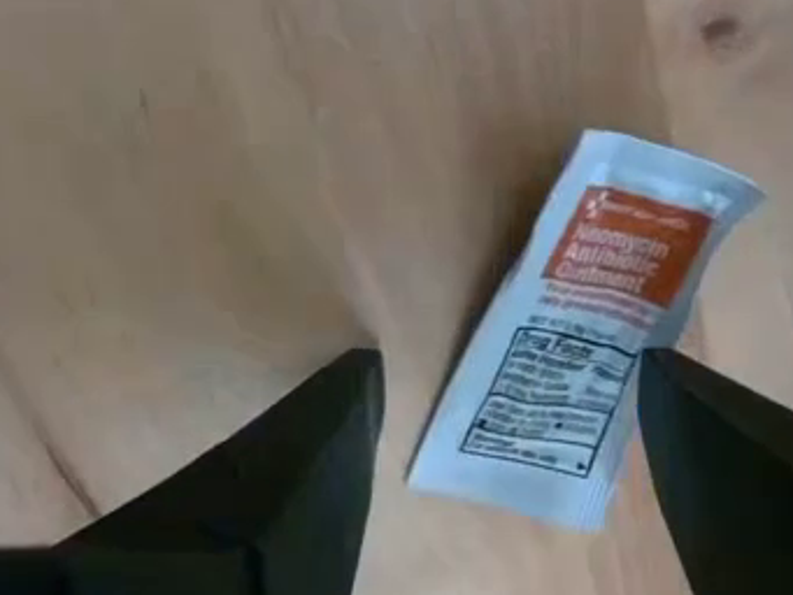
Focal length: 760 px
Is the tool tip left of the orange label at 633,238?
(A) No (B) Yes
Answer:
B
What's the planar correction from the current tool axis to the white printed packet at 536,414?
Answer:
right: 0.2 centimeters; down: 0.4 centimeters
